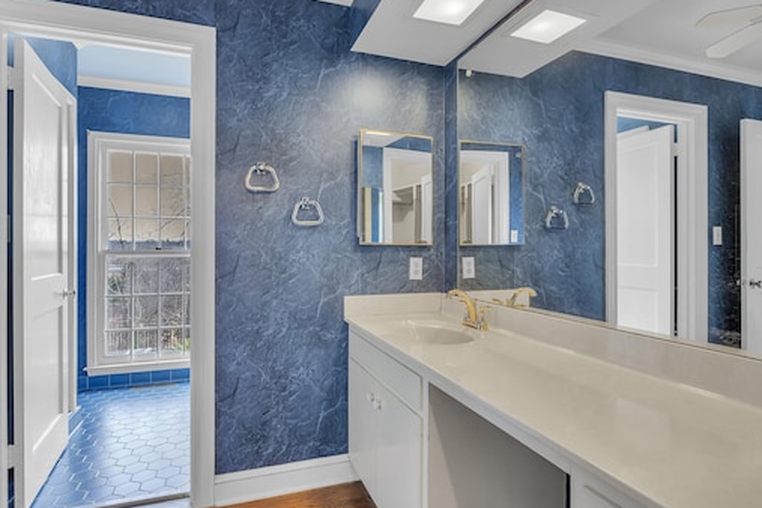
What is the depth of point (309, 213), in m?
2.18
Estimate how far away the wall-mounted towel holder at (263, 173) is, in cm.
209.1
